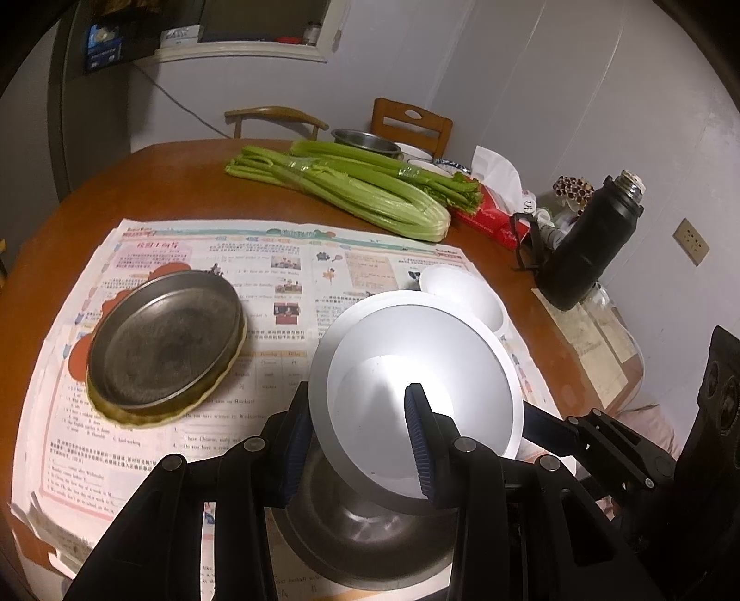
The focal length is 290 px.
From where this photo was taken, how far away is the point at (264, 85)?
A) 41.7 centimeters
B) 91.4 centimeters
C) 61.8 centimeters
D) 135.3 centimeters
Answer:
B)
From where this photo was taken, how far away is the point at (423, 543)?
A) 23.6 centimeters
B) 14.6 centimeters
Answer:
B)
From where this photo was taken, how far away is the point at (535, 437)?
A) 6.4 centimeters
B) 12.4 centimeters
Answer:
B)
